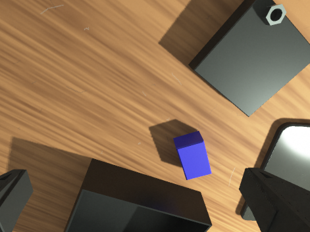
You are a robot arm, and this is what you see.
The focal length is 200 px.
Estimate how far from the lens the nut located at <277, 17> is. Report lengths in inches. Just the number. 6.4
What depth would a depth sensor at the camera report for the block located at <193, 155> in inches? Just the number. 8.8
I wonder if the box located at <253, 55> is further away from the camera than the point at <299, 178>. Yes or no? no
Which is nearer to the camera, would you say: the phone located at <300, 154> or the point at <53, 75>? point at <53, 75>
